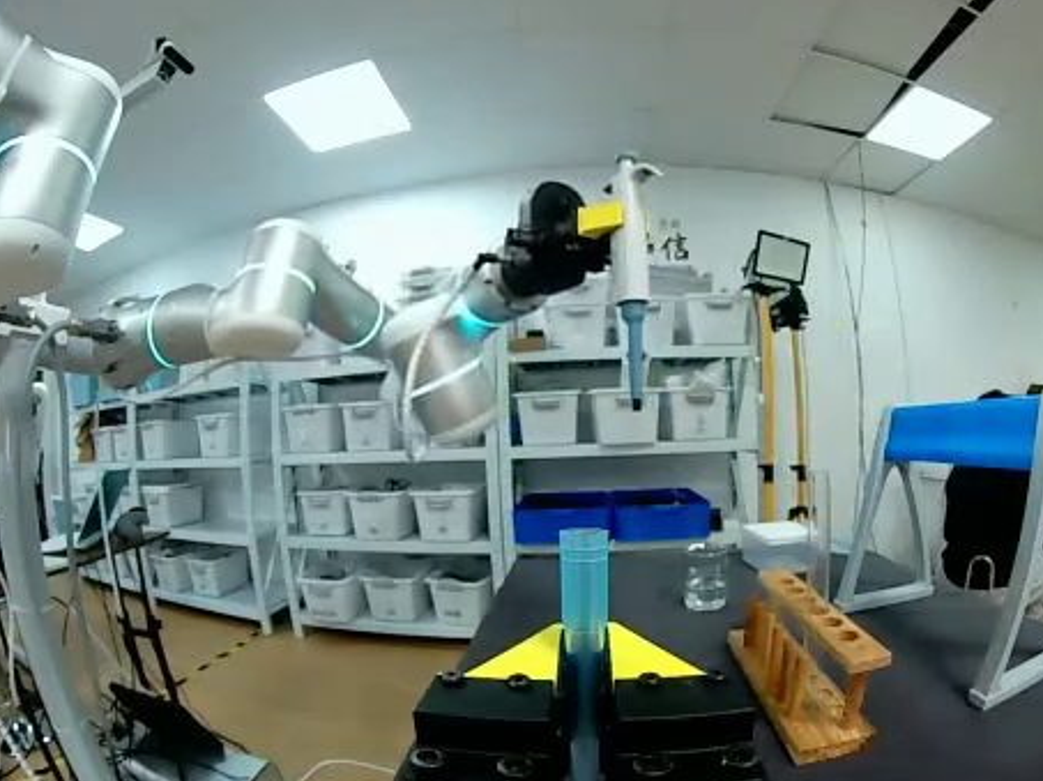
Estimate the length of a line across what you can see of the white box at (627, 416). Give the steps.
True size ≈ 26.0 cm
Endpoints: (595, 416), (657, 416)
Size in pixels = 657 - 595 = 62 px
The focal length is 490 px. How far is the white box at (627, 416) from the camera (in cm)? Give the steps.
Depth = focal length × true size / size in pixels = 490 × 26.0 / 62 = 205.5 cm
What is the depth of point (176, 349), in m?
0.503
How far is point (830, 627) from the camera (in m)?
0.335
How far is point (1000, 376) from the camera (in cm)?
257.6
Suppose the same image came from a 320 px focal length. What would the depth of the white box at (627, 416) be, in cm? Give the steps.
Depth = focal length × true size / size in pixels = 320 × 26.0 / 62 = 134.2 cm
